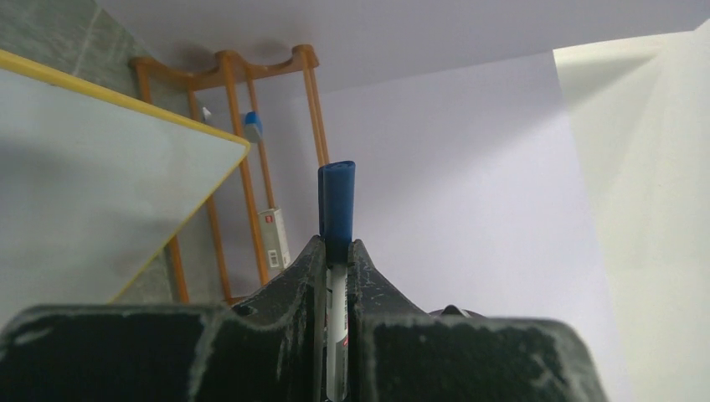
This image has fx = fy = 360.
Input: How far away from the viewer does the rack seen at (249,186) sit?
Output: 65.8 cm
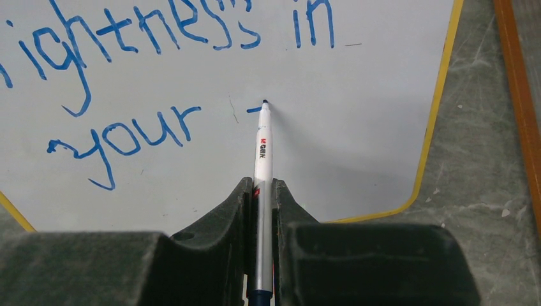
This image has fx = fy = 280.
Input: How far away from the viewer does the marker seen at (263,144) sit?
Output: 16.0 cm
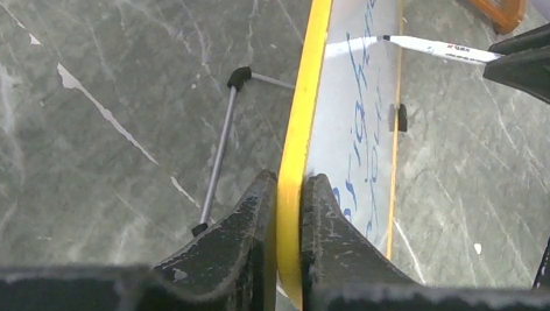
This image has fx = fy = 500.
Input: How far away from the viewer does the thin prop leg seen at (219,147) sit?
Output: 39.4 cm
